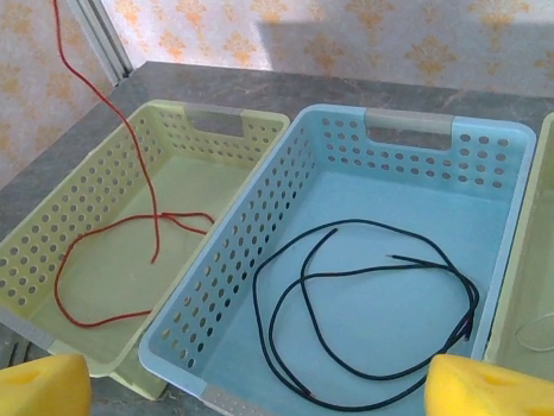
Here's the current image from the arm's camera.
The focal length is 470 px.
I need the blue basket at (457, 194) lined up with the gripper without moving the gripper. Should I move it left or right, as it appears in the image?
Left
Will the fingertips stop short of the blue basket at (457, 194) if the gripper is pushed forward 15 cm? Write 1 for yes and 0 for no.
1
